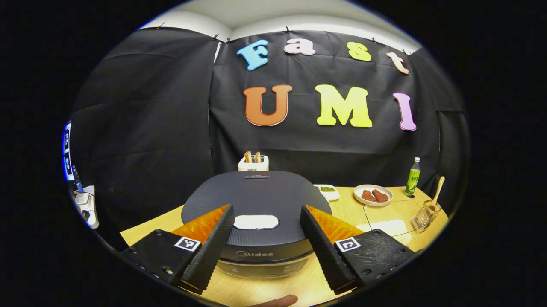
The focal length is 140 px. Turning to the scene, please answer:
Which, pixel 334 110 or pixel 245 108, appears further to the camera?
pixel 245 108

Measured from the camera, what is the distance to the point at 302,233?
0.112 metres

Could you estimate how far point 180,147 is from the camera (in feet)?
2.069

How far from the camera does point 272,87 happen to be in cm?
62.2

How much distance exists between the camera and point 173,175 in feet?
1.967

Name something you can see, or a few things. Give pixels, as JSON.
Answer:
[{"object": "dark grey rice cooker", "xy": [256, 194]}, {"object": "white button", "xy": [256, 221]}, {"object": "green bottle", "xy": [413, 175]}, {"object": "white toaster", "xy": [253, 166]}, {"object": "wire chopstick holder", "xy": [424, 216]}, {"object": "wooden spoon", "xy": [437, 193]}]

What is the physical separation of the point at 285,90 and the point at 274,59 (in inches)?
9.92

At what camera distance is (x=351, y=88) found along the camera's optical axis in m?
0.526

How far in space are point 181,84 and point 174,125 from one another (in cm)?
28.7

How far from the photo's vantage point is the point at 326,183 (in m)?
0.616

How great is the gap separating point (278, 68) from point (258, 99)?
0.777ft

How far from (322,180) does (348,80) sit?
60.5 cm

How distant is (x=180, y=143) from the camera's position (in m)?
0.624

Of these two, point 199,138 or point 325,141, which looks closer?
point 325,141

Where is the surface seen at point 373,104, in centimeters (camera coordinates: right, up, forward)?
(51.1, 28.8, 50.9)

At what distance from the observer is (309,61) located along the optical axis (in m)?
0.548

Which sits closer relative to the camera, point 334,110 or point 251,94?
point 334,110

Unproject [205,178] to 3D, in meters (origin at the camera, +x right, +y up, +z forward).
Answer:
(-0.420, -0.173, 0.765)
